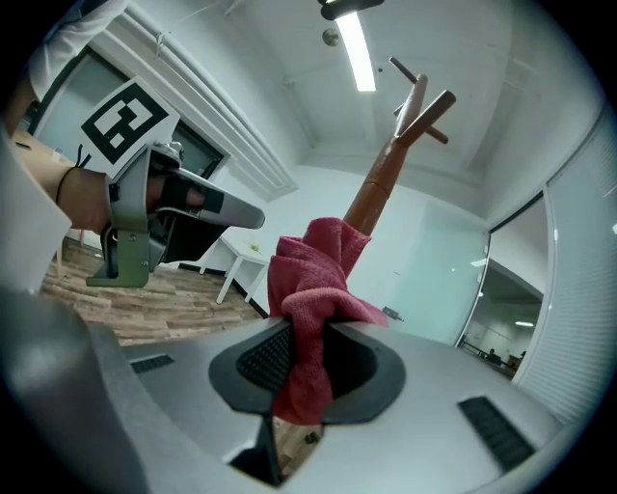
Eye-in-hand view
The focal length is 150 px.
How much distance separates the camera from the cloth (centimetres)? Answer: It's 7 cm away.
In terms of distance to the camera, which is greater: the point at <206, 270> or the point at <352, 320>? Answer: It's the point at <206, 270>.
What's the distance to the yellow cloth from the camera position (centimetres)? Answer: I can't see the yellow cloth here.
